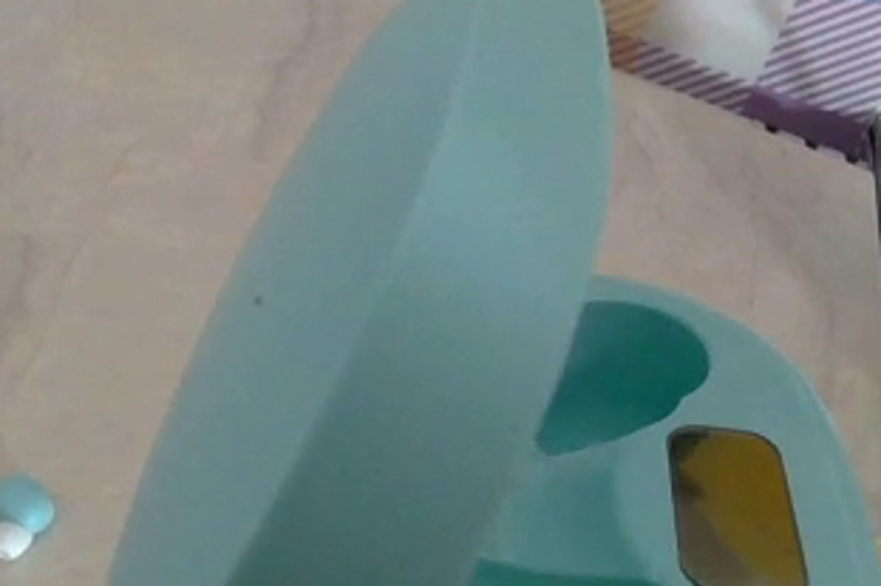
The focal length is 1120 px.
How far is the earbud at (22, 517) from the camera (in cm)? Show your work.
True span ≈ 2.6 cm
Edge pixels: (17, 558), (27, 477)
Span in the image = √((27 − 17)² + (558 − 477)²) = 82 px
Depth = focal length × true span ÷ span in the image = 1120 × 2.6 ÷ 82 = 35.5 cm
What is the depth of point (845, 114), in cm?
80.4
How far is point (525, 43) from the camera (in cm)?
6.4
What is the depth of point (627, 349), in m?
0.096
